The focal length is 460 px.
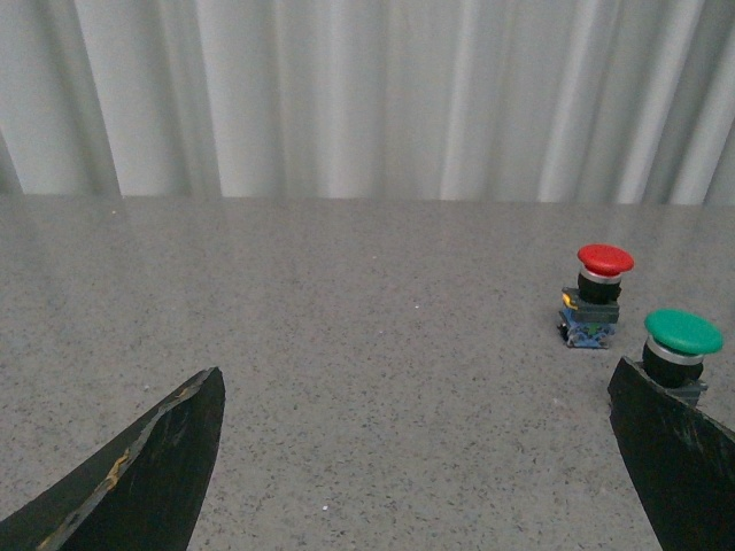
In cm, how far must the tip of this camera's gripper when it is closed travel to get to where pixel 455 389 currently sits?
22.8

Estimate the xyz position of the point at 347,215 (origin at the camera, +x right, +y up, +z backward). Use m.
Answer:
(-0.026, 0.087, -0.600)

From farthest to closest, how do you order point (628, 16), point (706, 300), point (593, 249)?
point (628, 16)
point (706, 300)
point (593, 249)

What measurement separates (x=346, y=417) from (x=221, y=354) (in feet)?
0.381

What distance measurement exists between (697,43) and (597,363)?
0.485m

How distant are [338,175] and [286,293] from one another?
0.273 meters

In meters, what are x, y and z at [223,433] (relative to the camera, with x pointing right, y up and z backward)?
(-0.089, -0.094, -0.282)

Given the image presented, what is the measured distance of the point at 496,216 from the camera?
602mm

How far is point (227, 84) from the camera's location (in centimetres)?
59.3

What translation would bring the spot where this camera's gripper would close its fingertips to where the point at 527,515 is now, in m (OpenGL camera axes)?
(0.075, -0.101, -0.136)

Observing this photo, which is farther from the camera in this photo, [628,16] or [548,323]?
[628,16]

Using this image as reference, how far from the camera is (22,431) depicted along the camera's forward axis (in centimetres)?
28.2

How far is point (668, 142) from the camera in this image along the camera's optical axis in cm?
62.9

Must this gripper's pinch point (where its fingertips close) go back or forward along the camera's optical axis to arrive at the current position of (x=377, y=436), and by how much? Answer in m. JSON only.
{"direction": "forward", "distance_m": 0.180}

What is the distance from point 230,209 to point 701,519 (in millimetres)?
602

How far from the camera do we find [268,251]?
50.1 centimetres

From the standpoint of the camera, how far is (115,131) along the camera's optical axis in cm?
62.2

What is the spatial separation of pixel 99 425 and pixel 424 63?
537mm

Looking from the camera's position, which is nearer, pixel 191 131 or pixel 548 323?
pixel 548 323

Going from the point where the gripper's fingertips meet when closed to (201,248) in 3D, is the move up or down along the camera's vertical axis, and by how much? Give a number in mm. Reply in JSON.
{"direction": "up", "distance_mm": 59}

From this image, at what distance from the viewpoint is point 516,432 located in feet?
0.937

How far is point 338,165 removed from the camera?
0.639 metres

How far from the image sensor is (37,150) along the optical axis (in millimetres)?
641

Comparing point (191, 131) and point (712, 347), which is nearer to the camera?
point (712, 347)

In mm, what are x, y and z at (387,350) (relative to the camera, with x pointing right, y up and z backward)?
(16, -53, -355)

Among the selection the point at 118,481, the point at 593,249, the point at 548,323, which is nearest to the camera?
the point at 118,481

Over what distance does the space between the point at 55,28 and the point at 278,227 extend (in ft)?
1.313
